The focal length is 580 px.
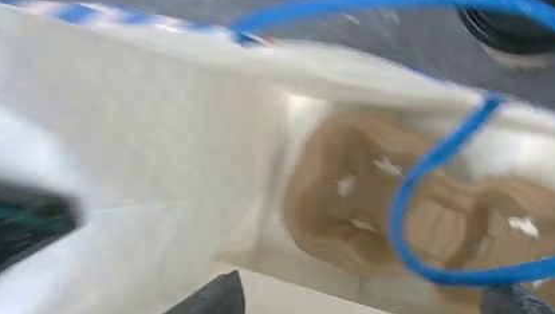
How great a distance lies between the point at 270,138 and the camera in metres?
0.420

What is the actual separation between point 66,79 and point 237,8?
0.262 metres

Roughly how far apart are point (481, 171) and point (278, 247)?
0.161 m

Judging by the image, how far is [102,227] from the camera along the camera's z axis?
26.4 centimetres

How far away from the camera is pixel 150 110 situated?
0.288 meters

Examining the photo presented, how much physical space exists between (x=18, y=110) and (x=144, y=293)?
11.9 cm

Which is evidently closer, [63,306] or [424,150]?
[63,306]

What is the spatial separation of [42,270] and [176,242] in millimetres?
92

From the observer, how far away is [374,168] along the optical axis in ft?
1.320

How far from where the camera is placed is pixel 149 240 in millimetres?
299

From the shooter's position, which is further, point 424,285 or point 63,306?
point 424,285

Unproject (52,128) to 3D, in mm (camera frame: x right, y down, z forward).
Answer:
(-84, -10, 240)

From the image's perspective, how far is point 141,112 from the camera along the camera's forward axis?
0.282m

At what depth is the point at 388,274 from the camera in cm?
40.3

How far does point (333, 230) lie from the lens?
0.406 meters

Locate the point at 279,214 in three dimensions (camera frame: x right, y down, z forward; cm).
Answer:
(0.3, 4.3, 43.2)

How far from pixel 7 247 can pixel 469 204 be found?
27.4 centimetres

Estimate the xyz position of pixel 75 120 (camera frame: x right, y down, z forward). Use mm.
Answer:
(-79, -14, 249)

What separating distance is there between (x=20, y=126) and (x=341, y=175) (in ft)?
0.729

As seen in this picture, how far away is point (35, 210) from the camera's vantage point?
227 millimetres
